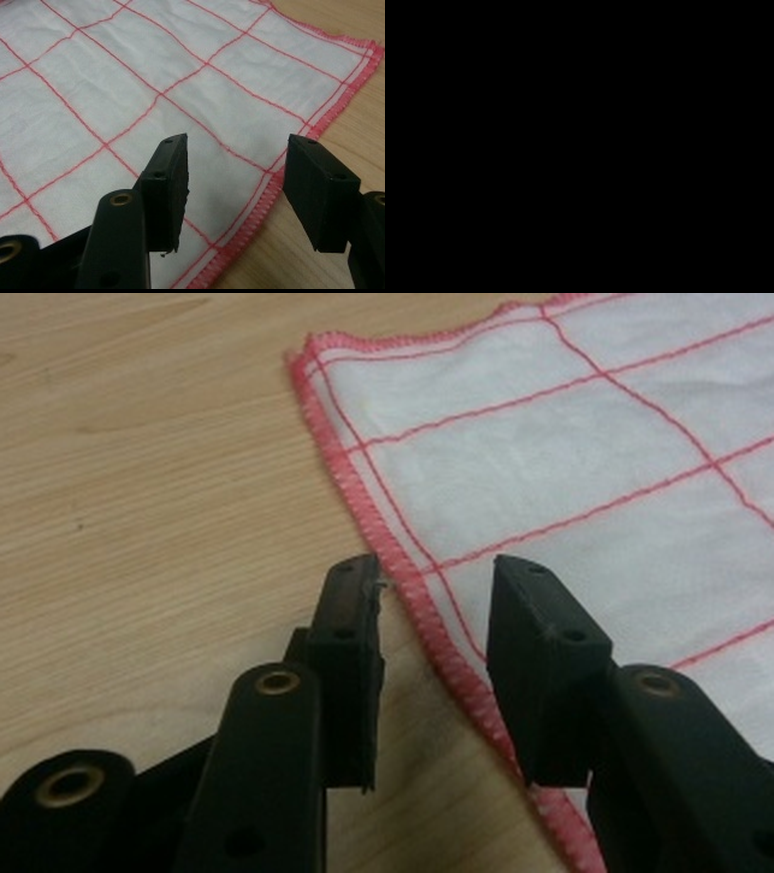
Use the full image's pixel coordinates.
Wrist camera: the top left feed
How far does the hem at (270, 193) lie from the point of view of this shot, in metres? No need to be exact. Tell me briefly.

The estimated depth of the hem at (270, 193) from the camera is 0.14 m.

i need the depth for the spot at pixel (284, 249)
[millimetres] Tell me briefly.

In this image, the depth of the spot at pixel (284, 249) is roughly 123 mm.

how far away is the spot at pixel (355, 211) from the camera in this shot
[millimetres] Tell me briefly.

Relative to the camera, the spot at pixel (355, 211) sits at a depth of 69 mm.

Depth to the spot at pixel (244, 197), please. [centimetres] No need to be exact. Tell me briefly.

The spot at pixel (244, 197) is at a depth of 14 cm.

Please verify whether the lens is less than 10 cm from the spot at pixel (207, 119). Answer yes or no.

No

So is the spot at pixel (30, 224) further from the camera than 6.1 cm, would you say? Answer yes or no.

Yes

